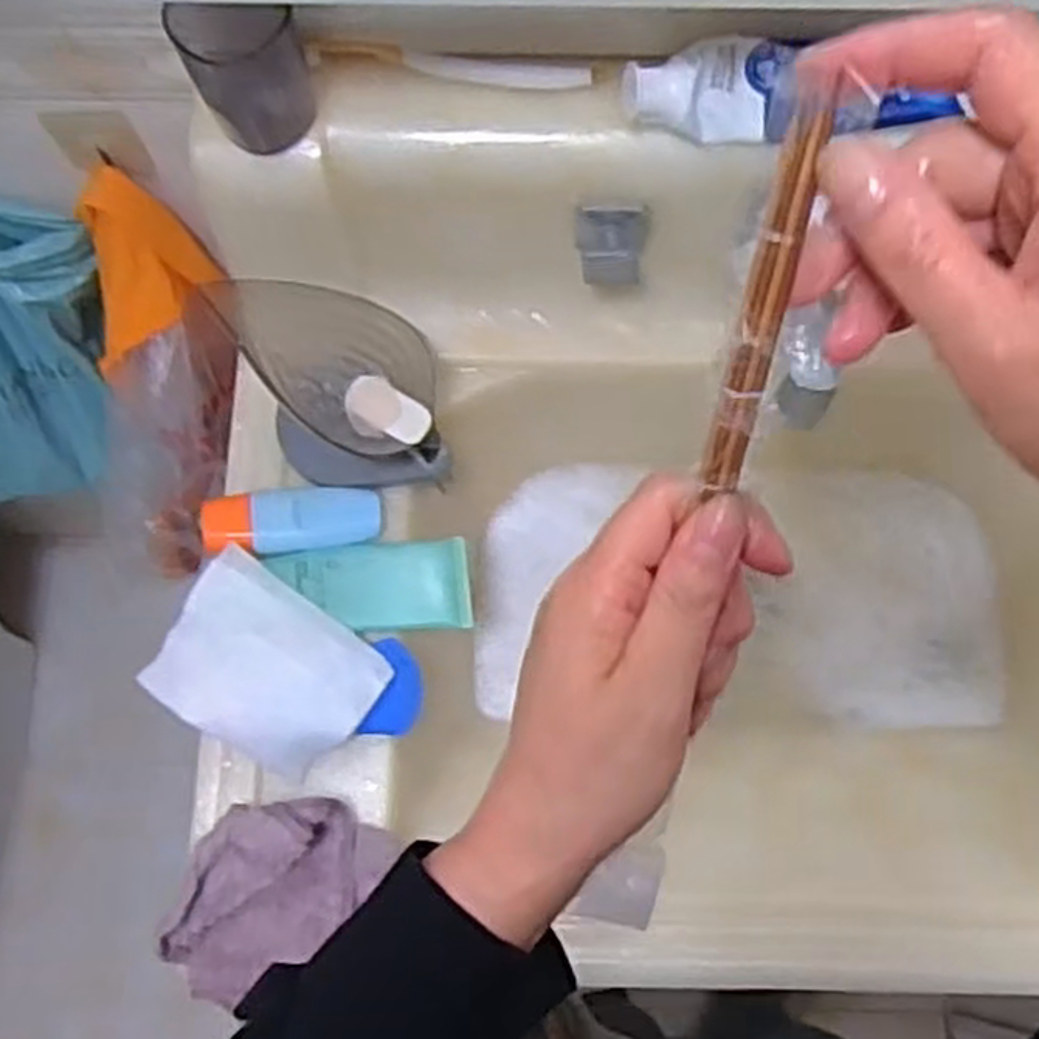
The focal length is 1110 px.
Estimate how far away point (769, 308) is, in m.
0.285
